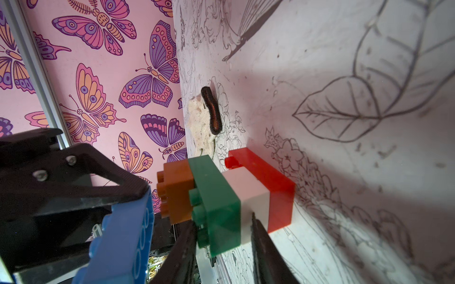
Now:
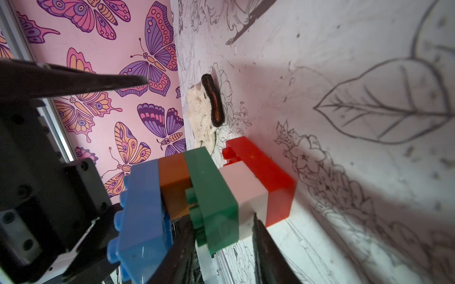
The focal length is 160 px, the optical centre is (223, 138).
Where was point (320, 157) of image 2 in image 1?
[299, 157]
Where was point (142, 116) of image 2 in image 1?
[145, 126]
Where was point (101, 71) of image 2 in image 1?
[107, 84]
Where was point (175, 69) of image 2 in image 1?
[177, 81]
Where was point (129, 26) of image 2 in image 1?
[135, 43]
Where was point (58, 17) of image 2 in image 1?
[70, 36]
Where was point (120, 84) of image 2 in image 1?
moved
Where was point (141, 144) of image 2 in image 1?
[144, 153]
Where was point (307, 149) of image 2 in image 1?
[289, 151]
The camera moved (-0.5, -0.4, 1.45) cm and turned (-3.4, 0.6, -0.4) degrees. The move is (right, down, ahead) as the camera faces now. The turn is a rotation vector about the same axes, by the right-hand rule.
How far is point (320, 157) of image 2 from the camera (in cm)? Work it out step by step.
Match in image 1: (299, 157)
Lens distortion: small
With the camera's turn undone = (299, 157) rotated by (3.4, -0.6, 0.4) degrees = (296, 148)
Parallax in x = 296 - 320 = -24 px
Pixels from centre = 296 - 223 = 73 px
Depth = (focal length * move right - pixels from centre * move ahead) / parallax = (160 * (-0.5) - 73 * 1.45) / (-24) = (-80 - 105.85) / (-24) = -185.85 / (-24) = 7.7 cm
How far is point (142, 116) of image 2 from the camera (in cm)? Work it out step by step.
Match in image 1: (145, 126)
Lens distortion: small
With the camera's turn undone = (145, 126) rotated by (3.4, -0.6, 0.4) degrees = (143, 116)
Parallax in x = 143 - 142 = 1 px, too small to triangulate
Depth: about 58.2 cm
